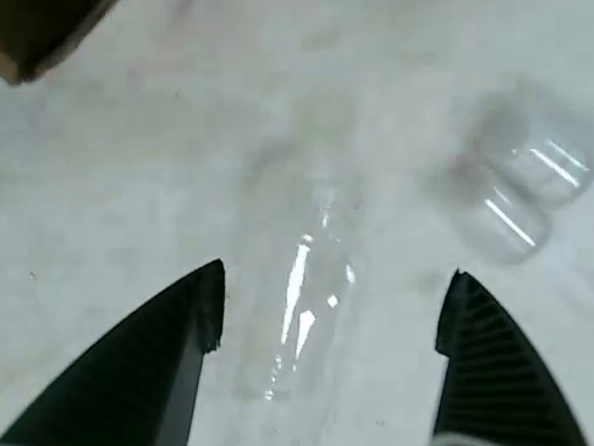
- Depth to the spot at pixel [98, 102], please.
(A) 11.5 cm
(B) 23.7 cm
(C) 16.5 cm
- C
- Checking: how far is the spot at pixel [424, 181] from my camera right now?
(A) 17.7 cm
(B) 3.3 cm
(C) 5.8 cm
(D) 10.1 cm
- A
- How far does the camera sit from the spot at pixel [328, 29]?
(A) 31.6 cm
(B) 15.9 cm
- B
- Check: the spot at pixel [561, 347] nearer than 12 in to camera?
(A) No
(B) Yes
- B
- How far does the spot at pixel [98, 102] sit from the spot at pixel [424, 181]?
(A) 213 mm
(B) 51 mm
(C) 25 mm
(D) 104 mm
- D
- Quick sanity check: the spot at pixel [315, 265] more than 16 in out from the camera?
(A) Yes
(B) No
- B
